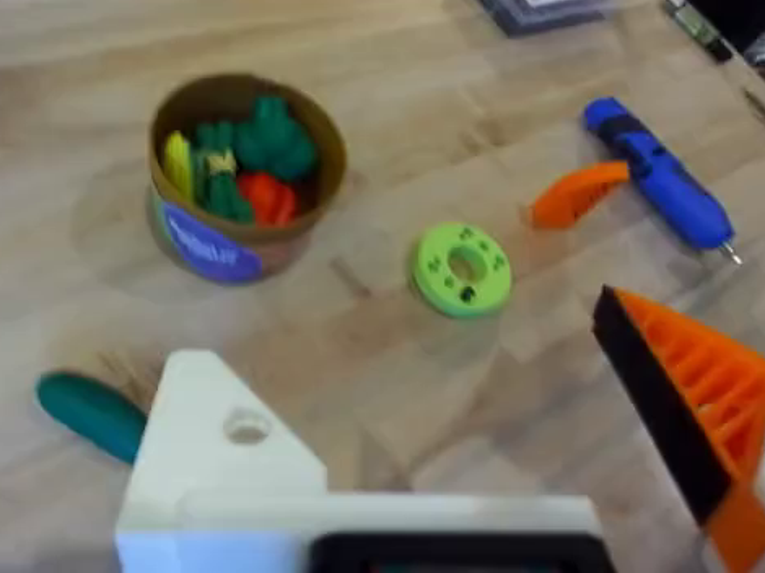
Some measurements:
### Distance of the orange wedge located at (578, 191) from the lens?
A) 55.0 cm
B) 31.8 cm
A

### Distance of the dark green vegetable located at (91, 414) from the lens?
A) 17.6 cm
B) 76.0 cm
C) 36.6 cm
C

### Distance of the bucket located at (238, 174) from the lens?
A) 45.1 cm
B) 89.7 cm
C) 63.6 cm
A

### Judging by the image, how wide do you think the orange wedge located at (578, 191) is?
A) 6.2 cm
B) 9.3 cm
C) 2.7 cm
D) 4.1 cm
D

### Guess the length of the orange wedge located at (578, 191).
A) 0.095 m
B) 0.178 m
A

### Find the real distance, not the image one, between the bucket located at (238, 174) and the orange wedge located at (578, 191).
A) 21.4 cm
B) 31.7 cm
B

